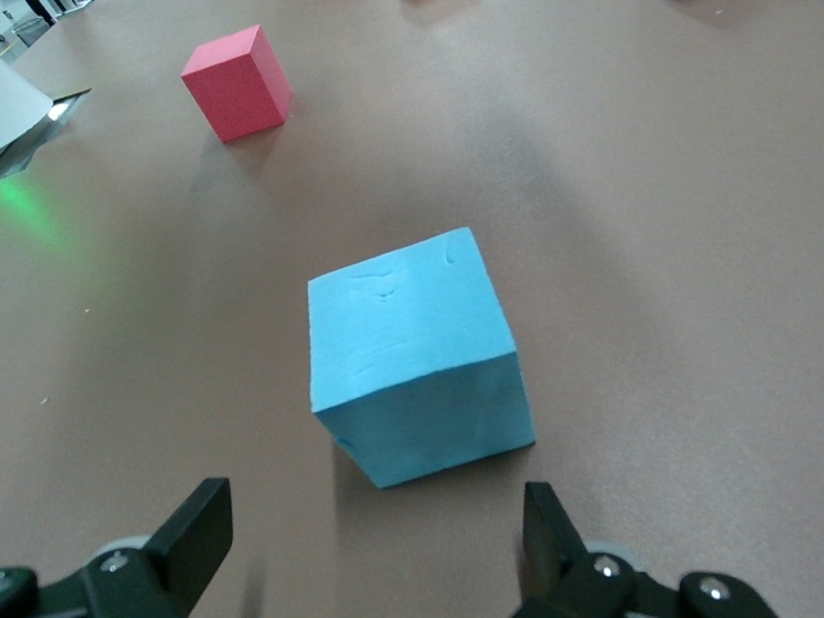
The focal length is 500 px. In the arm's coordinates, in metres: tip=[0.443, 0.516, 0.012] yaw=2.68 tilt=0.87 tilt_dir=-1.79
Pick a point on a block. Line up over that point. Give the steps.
Block: pixel (419, 393)
Spot straight below the gripper: (403, 516)
Error right in the image: about 0.021 m
Error up in the image: about 0.018 m
Image right, in the arm's axes = (cos(yaw), sin(yaw)) = (cos(2.68), sin(2.68)) = (-0.895, 0.445)
Image up, in the arm's axes = (-sin(yaw), cos(yaw)) = (-0.445, -0.895)
Move = error right * image right + error up * image up = 0.021 * (-0.895, 0.445) + 0.018 * (-0.445, -0.895) = (-0.027, -0.007) m
Target = tip + move = (0.443, 0.516) + (-0.027, -0.007) = (0.416, 0.509) m
Length of the move = sqrt((-0.027)^2 + (-0.007)^2) = 0.028 m
Lined up to begin with (within 0.02 m)? 0.028 >= 0.02, so no
